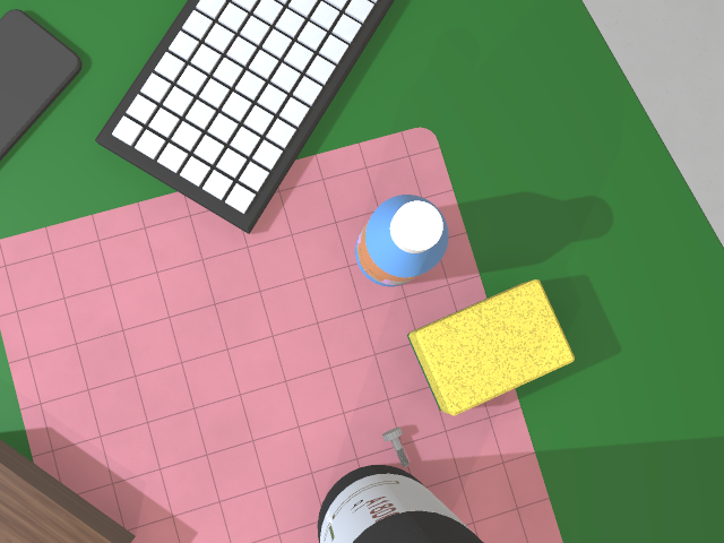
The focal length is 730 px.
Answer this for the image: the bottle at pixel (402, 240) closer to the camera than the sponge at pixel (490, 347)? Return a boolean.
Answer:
True
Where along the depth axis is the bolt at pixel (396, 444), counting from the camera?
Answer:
~0.526 meters.
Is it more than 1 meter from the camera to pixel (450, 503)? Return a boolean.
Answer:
False
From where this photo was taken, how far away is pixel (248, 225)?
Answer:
~0.528 meters.
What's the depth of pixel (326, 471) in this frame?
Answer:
~0.528 meters.
